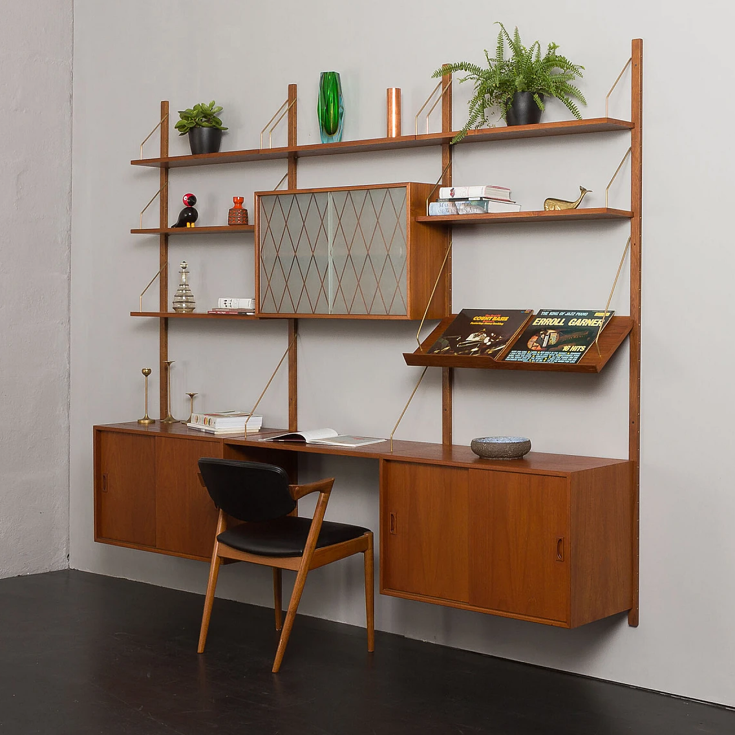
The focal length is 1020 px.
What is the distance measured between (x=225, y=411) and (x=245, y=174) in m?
1.20

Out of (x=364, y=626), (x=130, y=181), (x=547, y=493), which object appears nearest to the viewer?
(x=547, y=493)

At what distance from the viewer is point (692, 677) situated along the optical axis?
149 inches

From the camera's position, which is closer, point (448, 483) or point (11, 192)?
point (448, 483)

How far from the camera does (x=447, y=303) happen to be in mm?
4406

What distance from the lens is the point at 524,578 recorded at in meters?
3.67

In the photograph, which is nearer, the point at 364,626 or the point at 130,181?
the point at 364,626

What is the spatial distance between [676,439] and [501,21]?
1.83m

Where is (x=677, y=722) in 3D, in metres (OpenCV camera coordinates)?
(1.08, 1.23, 3.57)

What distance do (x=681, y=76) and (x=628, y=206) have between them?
19.8 inches

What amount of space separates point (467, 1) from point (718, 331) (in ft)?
5.74

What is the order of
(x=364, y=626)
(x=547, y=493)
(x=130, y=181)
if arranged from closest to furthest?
(x=547, y=493), (x=364, y=626), (x=130, y=181)

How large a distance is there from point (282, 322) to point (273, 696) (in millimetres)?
1882

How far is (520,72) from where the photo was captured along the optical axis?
13.0 ft

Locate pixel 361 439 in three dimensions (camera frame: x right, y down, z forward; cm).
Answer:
(-3, 32, 454)

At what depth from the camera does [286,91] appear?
494 centimetres

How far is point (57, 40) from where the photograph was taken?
5826mm

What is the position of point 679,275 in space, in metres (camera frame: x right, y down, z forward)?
(1.15, -0.34, 3.79)

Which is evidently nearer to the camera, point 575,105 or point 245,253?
point 575,105

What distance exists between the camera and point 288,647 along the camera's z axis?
4.40 metres

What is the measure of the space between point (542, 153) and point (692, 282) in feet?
2.68

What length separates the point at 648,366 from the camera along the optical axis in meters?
3.87

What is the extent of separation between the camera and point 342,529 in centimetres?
423
